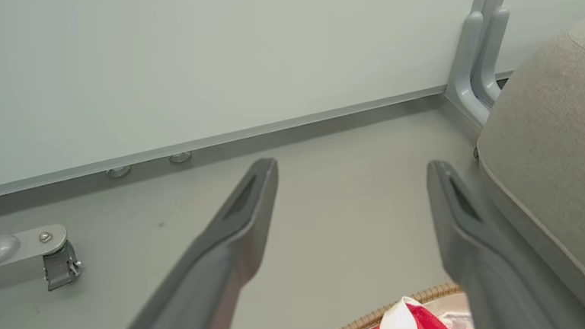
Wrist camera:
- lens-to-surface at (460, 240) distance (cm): 8.0
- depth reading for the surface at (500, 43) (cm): 72.1
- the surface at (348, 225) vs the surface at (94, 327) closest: surface at (94, 327)
